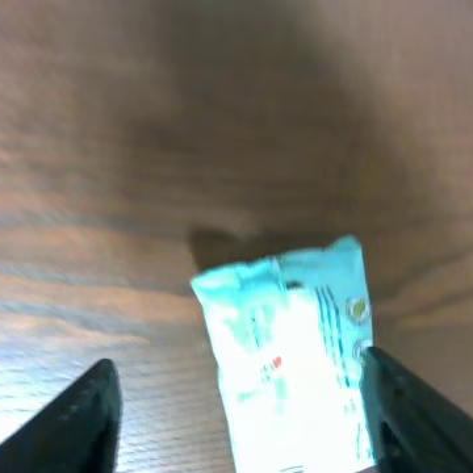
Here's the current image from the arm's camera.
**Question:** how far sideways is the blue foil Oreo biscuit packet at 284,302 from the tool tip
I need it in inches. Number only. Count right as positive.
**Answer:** 0.8

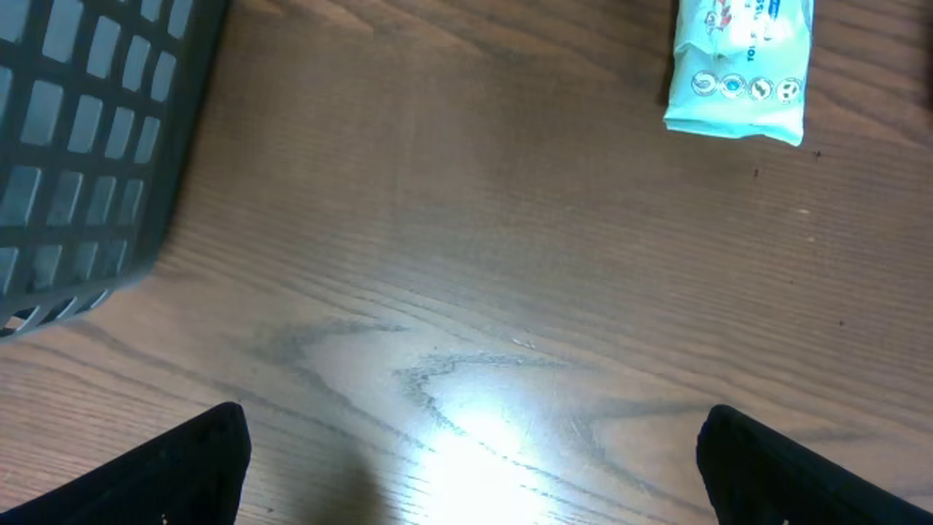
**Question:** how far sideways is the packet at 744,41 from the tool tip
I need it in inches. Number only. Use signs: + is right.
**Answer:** 5.9

